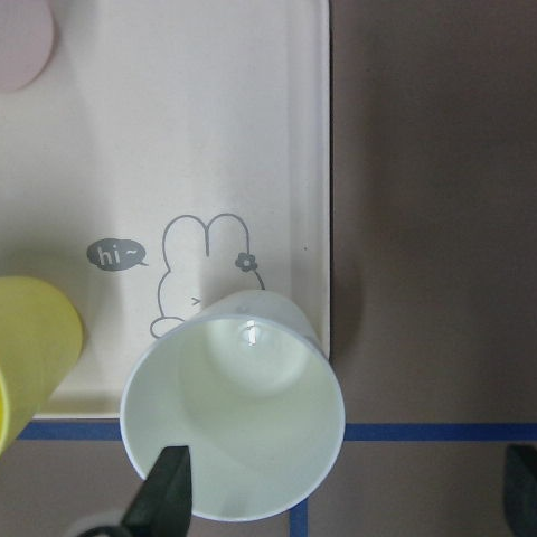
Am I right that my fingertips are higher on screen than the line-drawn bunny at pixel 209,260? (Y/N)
N
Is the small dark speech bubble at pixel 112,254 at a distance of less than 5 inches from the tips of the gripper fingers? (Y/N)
N
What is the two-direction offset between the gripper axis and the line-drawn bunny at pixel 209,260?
2.5 inches to the left, 2.0 inches up
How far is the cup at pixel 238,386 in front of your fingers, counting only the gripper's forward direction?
Approx. 4.1 inches
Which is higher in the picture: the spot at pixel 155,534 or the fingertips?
The fingertips
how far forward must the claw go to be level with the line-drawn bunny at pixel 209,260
Approx. 3.9 inches
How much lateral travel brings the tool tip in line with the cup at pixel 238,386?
2.0 inches to the left
